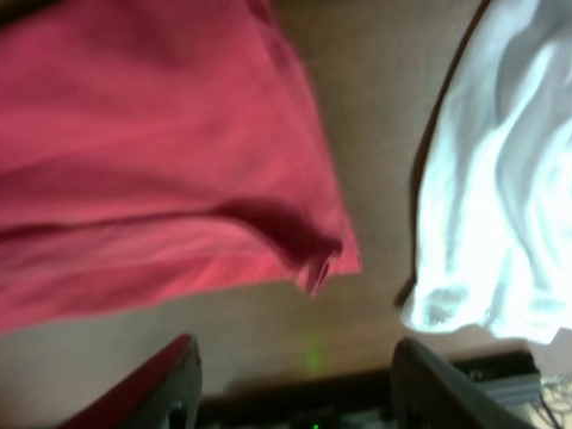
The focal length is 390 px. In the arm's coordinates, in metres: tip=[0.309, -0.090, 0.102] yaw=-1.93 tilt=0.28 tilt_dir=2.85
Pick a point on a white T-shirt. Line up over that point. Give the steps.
White T-shirt: at (548, 179)
Going straight down, the gripper lands at: (291, 134)
Error right in the image ≈ 0.121 m
Error up in the image ≈ -0.018 m
Image right, in the arm's axes = (cos(yaw), sin(yaw)) = (cos(-1.93), sin(-1.93)) = (-0.352, -0.936)
Image up, in the arm's axes = (-sin(yaw), cos(yaw)) = (0.936, -0.352)
Move = error right · image right + error up · image up = 0.121 · (-0.352, -0.936) + (-0.018) · (0.936, -0.352) = (-0.059, -0.107) m
Target = tip + move = (0.309, -0.090) + (-0.059, -0.107) = (0.250, -0.197) m
Length of the move = √((-0.059)² + (-0.107)²) = 0.122 m
Lined up before the move (within 0.02 m)? 0.122 ≥ 0.02, so no
